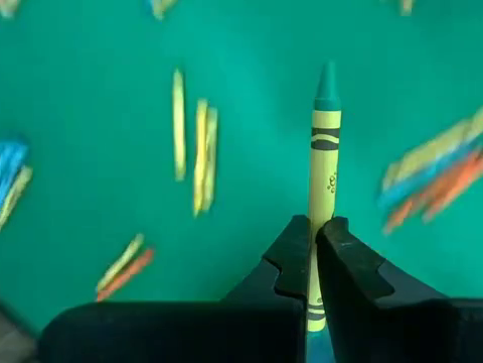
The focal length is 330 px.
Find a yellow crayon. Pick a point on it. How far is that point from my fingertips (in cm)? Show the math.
Where the fingertips would meet: at (319, 235), depth ≈ 10.9 cm
Yellow crayon: at (177, 85), depth ≈ 26.7 cm
Forward = object depth - fingertip depth = 26.7 - 10.9 = 15.8 cm
Right of the fingertips ≈ -10.0 cm
Down from the fingertips ≈ -9.5 cm
Straight-line distance = √(forward² + right² + down²) = √(15.8² + (-10.0)² + (-9.5)²) = 21.0 cm
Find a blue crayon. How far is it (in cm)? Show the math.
Pixel: (404, 188)
Opposite edges: (378, 205), (475, 141)
Size in the image = √((475 - 378)² + (205 - 141)²) = 116 px
Real size ≈ 8.9 cm
Distance from the camera = focal length × real size / size in the image = 330 × 8.9 / 116 = 25.3 cm
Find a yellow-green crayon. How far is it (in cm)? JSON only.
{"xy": [325, 131], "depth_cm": 9.5}
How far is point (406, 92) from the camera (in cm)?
25.0
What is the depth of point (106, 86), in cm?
27.5
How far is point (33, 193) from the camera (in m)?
0.315
